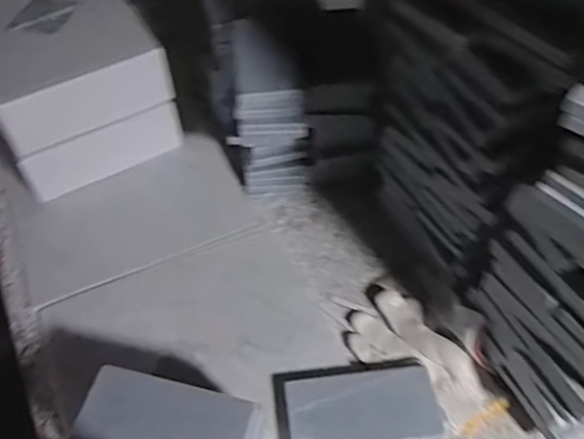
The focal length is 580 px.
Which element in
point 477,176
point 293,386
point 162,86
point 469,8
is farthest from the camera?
point 162,86

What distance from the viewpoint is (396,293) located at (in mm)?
689

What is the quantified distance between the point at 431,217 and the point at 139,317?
0.360 meters

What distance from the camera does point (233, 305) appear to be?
27.59 inches

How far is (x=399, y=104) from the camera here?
0.624 m

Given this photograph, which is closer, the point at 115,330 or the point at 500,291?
the point at 500,291

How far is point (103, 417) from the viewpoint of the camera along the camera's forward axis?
19.44 inches

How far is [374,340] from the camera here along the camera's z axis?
0.663m

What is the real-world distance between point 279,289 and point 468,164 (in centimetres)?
29.5

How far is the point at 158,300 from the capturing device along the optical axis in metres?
0.702

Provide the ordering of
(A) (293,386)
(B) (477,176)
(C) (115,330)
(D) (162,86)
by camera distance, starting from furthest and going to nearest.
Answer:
(D) (162,86) → (C) (115,330) → (A) (293,386) → (B) (477,176)

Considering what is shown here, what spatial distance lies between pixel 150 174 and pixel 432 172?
43.5cm

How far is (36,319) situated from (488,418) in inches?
21.17

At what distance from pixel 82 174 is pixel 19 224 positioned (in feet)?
0.370

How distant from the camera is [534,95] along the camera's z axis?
1.424 ft

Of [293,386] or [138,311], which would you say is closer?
[293,386]

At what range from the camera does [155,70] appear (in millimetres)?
786

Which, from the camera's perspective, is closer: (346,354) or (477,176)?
(477,176)

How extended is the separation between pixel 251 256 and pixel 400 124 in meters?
0.253

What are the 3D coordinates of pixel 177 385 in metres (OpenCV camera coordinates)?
(-0.103, 0.148, 0.506)

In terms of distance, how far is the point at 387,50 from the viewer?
636 mm

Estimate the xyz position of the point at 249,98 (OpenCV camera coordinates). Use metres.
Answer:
(-0.049, -0.136, 0.664)

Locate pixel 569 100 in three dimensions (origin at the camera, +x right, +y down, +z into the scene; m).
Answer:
(0.165, -0.070, 0.359)
